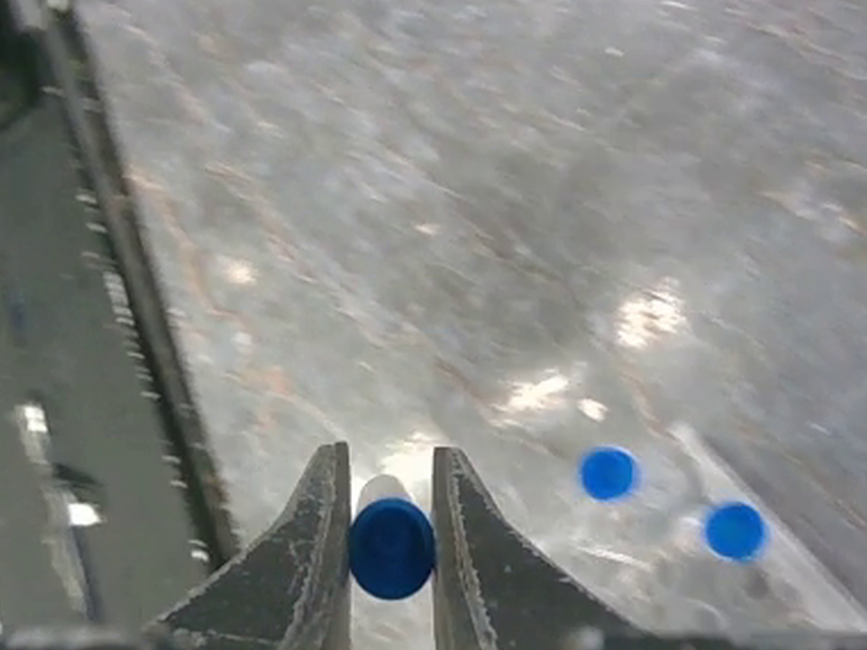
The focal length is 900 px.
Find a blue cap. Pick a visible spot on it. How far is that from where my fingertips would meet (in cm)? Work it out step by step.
Where the fingertips would meet: pixel (397, 473), depth ≈ 14.9 cm
Blue cap: pixel (391, 546), depth ≈ 12.7 cm
Ahead = object depth − fingertip depth = 12.7 − 14.9 = -2.2 cm
Right of the fingertips ≈ -0.1 cm
Down from the fingertips ≈ 0.7 cm
Straight-line distance = √(ahead² + right² + down²) = √((-2.2)² + (-0.1)² + 0.7²) = 2.3 cm
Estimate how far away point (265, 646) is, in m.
0.072
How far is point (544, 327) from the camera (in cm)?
32.3
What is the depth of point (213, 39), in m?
0.429
